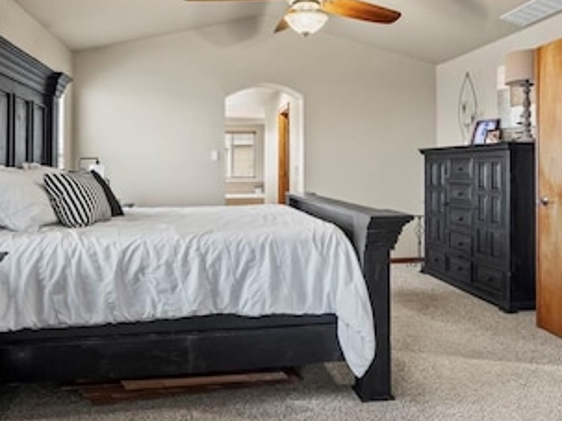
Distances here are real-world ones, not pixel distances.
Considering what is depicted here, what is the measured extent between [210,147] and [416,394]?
3907mm

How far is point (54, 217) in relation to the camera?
2.84 m

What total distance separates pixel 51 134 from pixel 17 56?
41.1 inches

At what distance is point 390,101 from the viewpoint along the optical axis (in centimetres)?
648

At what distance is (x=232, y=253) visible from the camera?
2567mm

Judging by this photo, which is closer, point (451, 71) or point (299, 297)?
point (299, 297)

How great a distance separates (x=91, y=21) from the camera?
188 inches

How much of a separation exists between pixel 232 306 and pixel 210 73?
13.0ft

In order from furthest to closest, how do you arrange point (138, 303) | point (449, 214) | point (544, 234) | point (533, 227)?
point (449, 214) → point (533, 227) → point (544, 234) → point (138, 303)

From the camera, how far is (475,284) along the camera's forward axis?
4855mm

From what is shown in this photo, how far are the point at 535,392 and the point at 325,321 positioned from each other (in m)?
1.10

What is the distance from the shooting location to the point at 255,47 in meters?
6.08

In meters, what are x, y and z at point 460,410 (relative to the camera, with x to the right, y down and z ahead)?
(0.81, 0.89, 2.57)

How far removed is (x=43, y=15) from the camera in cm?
438

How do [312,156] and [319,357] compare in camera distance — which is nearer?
[319,357]

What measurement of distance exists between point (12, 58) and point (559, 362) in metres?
3.76

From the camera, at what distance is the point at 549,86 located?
362 cm

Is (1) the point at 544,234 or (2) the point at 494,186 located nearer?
(1) the point at 544,234

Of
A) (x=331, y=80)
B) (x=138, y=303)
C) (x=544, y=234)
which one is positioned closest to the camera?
(x=138, y=303)

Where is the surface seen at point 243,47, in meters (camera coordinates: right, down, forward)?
(-0.42, -1.84, 6.05)

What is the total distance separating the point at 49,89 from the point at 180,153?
5.94ft

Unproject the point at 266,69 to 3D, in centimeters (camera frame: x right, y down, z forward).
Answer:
(-17, -161, 615)

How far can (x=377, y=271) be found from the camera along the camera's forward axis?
265 centimetres
